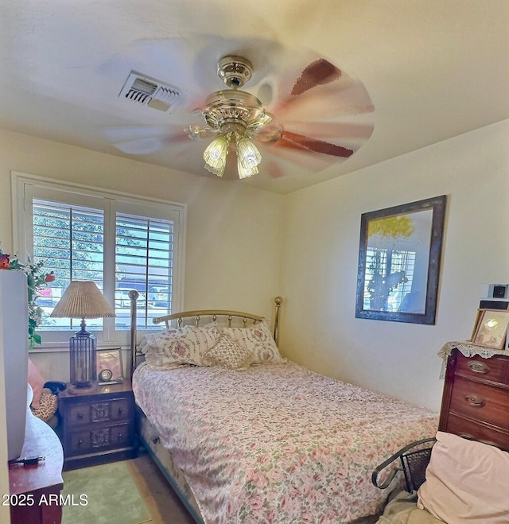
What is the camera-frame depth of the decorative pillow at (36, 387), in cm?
223.0
